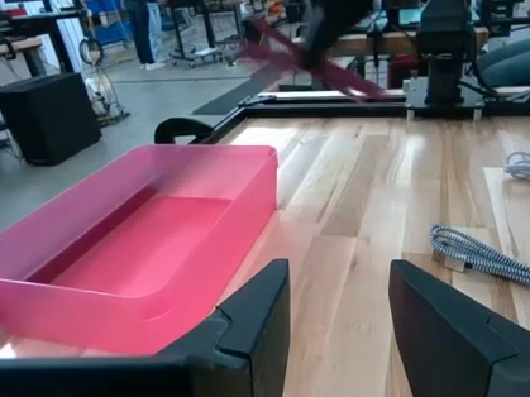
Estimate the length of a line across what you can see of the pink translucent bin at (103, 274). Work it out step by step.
True size ≈ 26.7 cm
Edges: (12, 333), (276, 168)
Apparent size = √((276 − 12)² + (333 − 168)²) = 311 px
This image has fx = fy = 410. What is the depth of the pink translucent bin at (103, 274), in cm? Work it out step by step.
Distance from the camera = focal length × true size / apparent size = 410 × 26.7 / 311 = 35.2 cm
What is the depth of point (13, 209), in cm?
246.2
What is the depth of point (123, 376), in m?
0.035
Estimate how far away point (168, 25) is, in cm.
476.6
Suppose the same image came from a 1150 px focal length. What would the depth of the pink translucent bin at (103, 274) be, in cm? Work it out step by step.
Distance from the camera = focal length × true size / apparent size = 1150 × 26.7 / 311 = 98.7 cm
